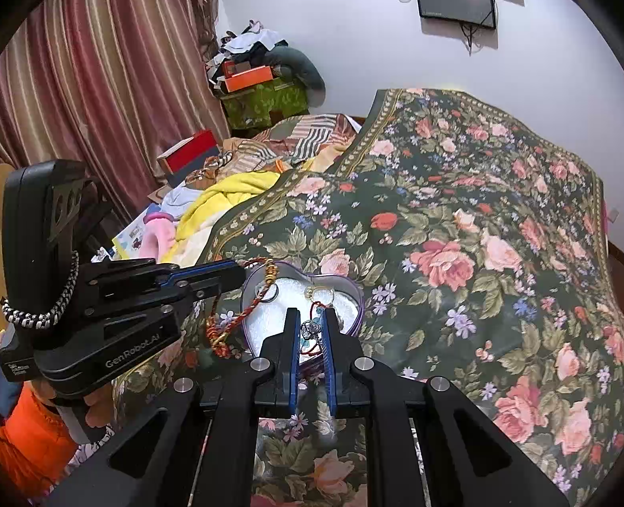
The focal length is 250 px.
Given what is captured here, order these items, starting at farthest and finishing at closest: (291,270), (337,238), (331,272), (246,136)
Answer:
1. (246,136)
2. (337,238)
3. (331,272)
4. (291,270)

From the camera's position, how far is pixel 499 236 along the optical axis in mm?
216

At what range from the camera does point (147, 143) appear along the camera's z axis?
49.32 inches

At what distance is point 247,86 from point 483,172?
135.1cm

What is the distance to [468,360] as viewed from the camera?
15.4cm

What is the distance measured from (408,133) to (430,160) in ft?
0.283

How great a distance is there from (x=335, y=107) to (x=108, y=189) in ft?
5.402

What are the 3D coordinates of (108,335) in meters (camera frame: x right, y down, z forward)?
(-0.095, 0.038, 0.080)

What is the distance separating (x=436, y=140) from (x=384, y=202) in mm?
365

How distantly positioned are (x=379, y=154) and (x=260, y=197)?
0.270m

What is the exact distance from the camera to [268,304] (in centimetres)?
20.6

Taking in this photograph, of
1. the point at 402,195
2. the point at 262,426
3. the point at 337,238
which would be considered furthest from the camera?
the point at 402,195

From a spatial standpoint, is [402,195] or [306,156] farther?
[306,156]

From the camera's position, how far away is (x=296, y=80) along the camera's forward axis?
4.451 feet

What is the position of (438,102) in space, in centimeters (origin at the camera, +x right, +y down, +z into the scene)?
(34.1, -40.3, 50.2)

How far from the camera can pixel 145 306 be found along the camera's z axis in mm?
107

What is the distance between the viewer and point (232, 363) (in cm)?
18.9

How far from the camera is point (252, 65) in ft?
3.710

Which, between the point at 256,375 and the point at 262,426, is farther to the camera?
the point at 262,426

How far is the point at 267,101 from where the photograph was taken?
4.178ft

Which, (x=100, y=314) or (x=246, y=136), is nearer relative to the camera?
(x=100, y=314)

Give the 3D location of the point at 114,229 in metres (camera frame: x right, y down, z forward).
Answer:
(-1.357, -0.172, 1.284)

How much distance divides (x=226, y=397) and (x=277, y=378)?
0.063ft
